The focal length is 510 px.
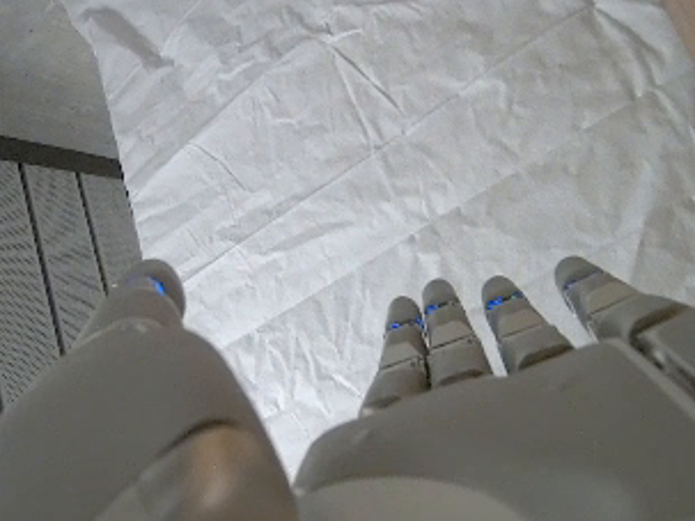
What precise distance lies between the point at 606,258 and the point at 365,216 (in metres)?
0.29

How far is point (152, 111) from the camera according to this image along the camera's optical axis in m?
0.91

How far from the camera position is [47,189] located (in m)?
1.61

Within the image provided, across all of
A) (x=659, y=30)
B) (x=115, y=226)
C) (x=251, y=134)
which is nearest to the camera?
(x=659, y=30)

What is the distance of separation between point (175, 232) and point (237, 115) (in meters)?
0.21

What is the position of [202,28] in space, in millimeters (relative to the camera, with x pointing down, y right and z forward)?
(-364, -248, 853)

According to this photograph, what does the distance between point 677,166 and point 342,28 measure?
44.7cm

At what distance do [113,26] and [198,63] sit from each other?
0.805 feet

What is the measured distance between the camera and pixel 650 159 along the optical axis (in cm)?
55.4

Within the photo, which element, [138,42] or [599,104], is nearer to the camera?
[599,104]

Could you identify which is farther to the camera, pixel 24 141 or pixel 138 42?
pixel 24 141

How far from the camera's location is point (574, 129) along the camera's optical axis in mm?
586

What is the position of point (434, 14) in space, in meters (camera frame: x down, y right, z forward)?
(-0.292, 0.111, 0.657)

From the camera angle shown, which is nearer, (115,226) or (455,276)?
(455,276)

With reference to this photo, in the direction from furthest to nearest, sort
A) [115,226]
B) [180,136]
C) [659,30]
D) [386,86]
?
1. [115,226]
2. [180,136]
3. [386,86]
4. [659,30]

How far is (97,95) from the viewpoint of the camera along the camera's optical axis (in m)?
1.56

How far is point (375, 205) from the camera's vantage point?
2.258 ft

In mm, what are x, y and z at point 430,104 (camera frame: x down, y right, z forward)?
(-185, 105, 657)

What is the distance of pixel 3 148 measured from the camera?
60.78 inches

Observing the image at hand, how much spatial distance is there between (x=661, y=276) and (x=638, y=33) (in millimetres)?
244

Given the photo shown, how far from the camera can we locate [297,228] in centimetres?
74.2

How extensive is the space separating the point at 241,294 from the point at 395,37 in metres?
0.41

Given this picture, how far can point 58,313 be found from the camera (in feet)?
4.93
